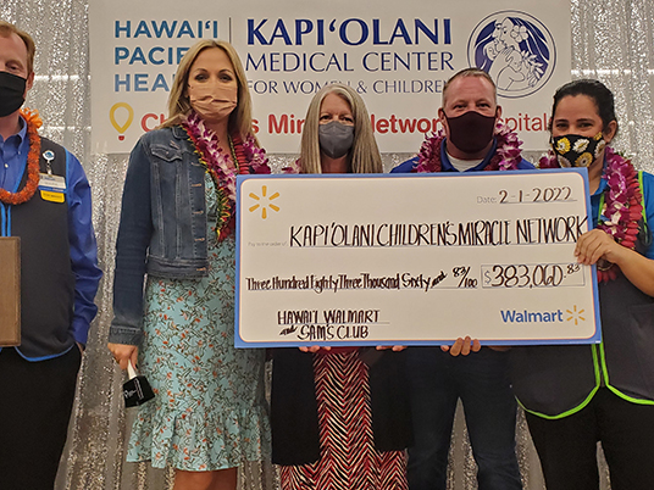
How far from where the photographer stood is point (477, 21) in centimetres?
278

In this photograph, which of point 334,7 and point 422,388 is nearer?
point 422,388

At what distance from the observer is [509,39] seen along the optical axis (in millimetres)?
2767

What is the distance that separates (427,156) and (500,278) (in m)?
0.52

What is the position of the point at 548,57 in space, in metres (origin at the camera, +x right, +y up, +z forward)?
(0.95, 0.80, 2.77)

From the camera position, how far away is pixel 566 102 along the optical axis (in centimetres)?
176

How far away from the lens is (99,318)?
2689 millimetres

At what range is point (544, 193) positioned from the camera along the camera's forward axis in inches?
68.9

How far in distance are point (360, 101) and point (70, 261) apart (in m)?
1.00

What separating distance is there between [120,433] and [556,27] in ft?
8.26

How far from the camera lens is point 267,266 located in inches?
70.9

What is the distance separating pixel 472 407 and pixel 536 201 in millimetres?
709

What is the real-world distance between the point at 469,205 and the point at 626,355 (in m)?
0.57

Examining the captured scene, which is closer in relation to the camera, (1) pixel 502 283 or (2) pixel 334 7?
(1) pixel 502 283

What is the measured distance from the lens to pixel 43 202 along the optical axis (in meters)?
1.87

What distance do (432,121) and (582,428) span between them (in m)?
1.49

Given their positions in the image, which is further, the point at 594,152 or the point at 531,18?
the point at 531,18

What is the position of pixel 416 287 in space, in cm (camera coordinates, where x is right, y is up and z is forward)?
(25, -12, 178)

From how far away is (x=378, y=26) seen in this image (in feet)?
9.10

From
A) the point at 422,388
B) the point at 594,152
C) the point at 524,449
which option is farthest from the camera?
the point at 524,449

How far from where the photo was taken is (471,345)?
5.72 feet

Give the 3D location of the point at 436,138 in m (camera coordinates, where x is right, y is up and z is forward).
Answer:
(0.35, 0.34, 2.10)

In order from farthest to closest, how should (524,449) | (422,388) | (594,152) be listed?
1. (524,449)
2. (422,388)
3. (594,152)
